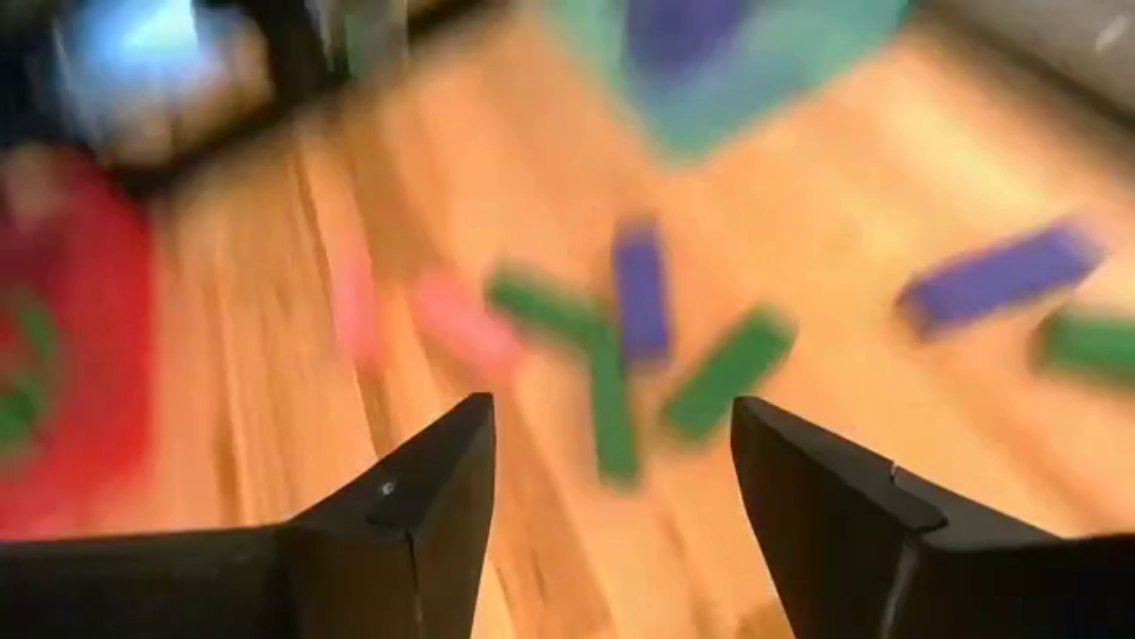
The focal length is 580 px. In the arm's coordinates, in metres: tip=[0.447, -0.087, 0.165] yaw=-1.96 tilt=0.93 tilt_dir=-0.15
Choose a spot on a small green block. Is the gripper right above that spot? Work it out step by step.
Small green block: at (1086, 336)
Going straight down, the gripper lands at: (719, 553)
Offset right in the picture ≈ 0.158 m
Offset up in the picture ≈ 0.074 m
Picture right, in the arm's axes = (cos(yaw), sin(yaw)) = (cos(-1.96), sin(-1.96)) = (-0.379, -0.925)
Picture up, in the arm's axes = (-sin(yaw), cos(yaw)) = (0.925, -0.379)
Move = offset right * picture right + offset up * picture up = 0.158 * (-0.379, -0.925) + 0.074 * (0.925, -0.379) = (0.009, -0.174) m
New position = tip + move = (0.447, -0.087) + (0.009, -0.174) = (0.456, -0.261) m
Distance to move = sqrt(0.009^2 + (-0.174)^2) = 0.174 m
Lined up (within 0.02 m)? 0.174 >= 0.02, so no
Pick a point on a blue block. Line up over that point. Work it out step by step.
Blue block: at (990, 277)
Going straight down, the gripper lands at: (719, 553)
Offset right in the picture ≈ 0.133 m
Offset up in the picture ≈ 0.108 m
Picture right, in the arm's axes = (cos(yaw), sin(yaw)) = (cos(-1.96), sin(-1.96)) = (-0.379, -0.925)
Picture up, in the arm's axes = (-sin(yaw), cos(yaw)) = (0.925, -0.379)
Move = offset right * picture right + offset up * picture up = 0.133 * (-0.379, -0.925) + 0.108 * (0.925, -0.379) = (0.049, -0.164) m
New position = tip + move = (0.447, -0.087) + (0.049, -0.164) = (0.496, -0.251) m
Distance to move = sqrt(0.049^2 + (-0.164)^2) = 0.171 m
Lined up before the move (within 0.02 m)? 0.171 >= 0.02, so no
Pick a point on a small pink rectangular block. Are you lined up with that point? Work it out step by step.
Small pink rectangular block: at (474, 334)
Going straight down, the gripper lands at: (719, 553)
Offset right in the picture ≈ -0.121 m
Offset up in the picture ≈ 0.118 m
Picture right, in the arm's axes = (cos(yaw), sin(yaw)) = (cos(-1.96), sin(-1.96)) = (-0.379, -0.925)
Picture up, in the arm's axes = (-sin(yaw), cos(yaw)) = (0.925, -0.379)
Move = offset right * picture right + offset up * picture up = -0.121 * (-0.379, -0.925) + 0.118 * (0.925, -0.379) = (0.155, 0.067) m
New position = tip + move = (0.447, -0.087) + (0.155, 0.067) = (0.602, -0.020) m
Distance to move = sqrt(0.155^2 + 0.067^2) = 0.169 m
Lined up (within 0.02 m)? 0.169 >= 0.02, so no
